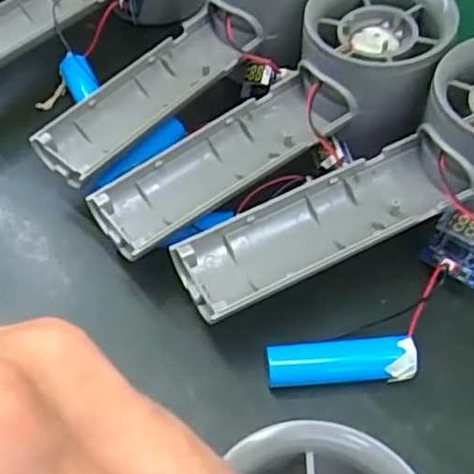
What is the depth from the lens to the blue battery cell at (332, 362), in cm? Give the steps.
Edge pixels: (267, 367), (418, 357)
Actual size parallel to the image plane: about 5.3 cm
Size in the image = sqrt((418 - 267)^2 + (367 - 357)^2) = 151 px
Focal length: about 640 px
Distance from the camera = focal length * actual size / size in the image = 640 * 5.3 / 151 = 22.5 cm
